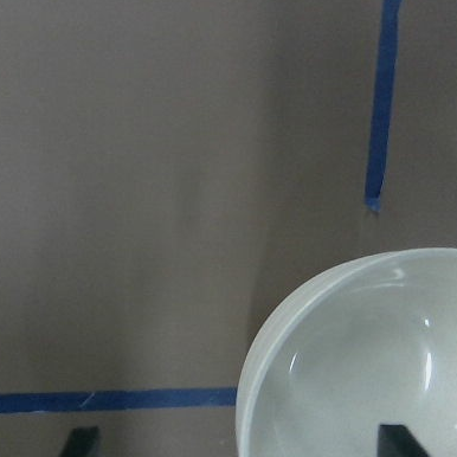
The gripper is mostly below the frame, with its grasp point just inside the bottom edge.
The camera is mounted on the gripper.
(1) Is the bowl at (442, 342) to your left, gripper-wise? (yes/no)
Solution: no
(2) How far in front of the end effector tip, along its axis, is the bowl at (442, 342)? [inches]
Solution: Roughly 4.4 in.
